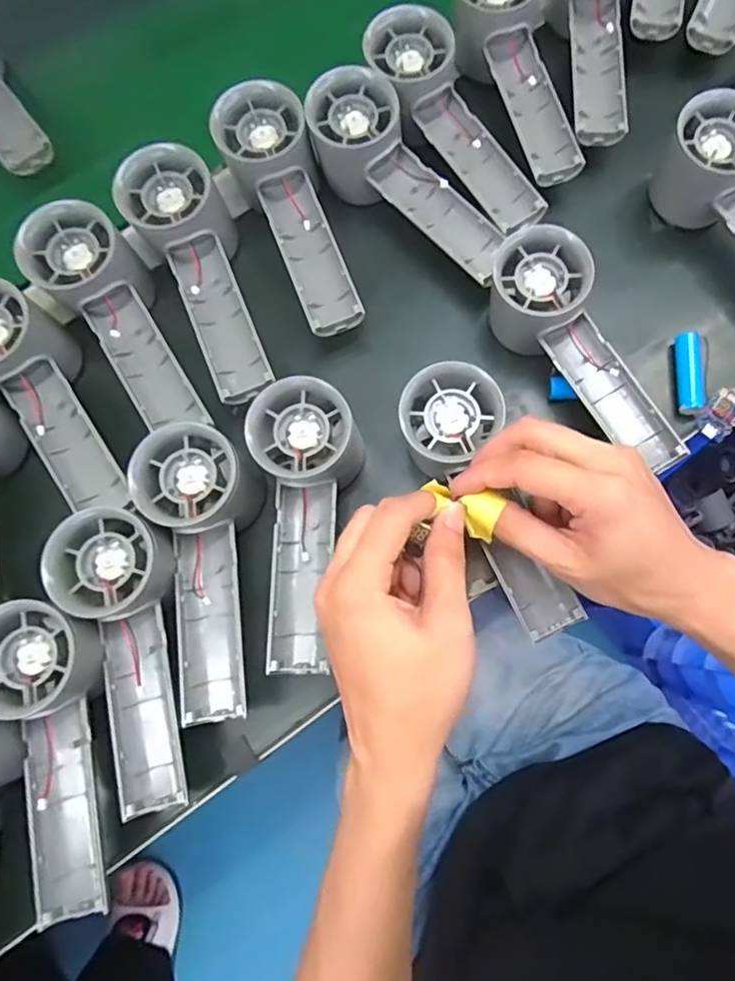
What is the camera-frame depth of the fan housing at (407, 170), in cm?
37.8
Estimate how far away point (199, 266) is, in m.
0.346
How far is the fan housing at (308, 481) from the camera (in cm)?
31.7
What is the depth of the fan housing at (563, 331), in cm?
34.5
